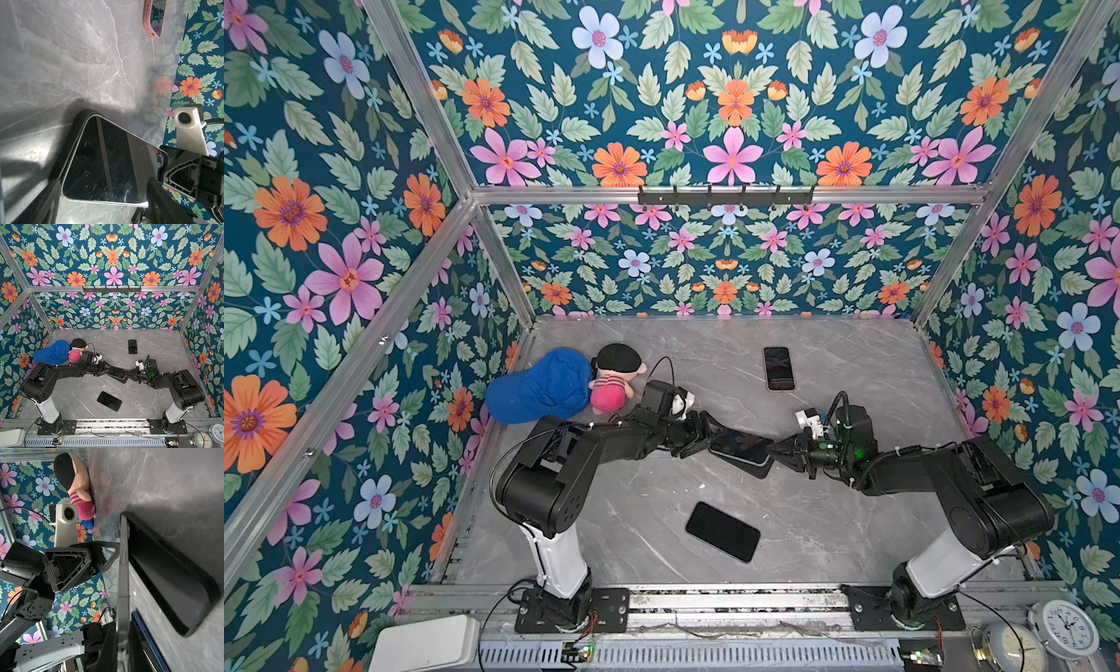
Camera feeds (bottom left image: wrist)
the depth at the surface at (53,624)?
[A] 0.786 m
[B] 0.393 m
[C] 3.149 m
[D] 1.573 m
[A]
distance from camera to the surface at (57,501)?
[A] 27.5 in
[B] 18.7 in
[A]
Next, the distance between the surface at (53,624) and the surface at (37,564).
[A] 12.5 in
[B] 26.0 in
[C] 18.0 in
[B]
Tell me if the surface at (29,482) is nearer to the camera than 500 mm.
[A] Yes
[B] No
[B]
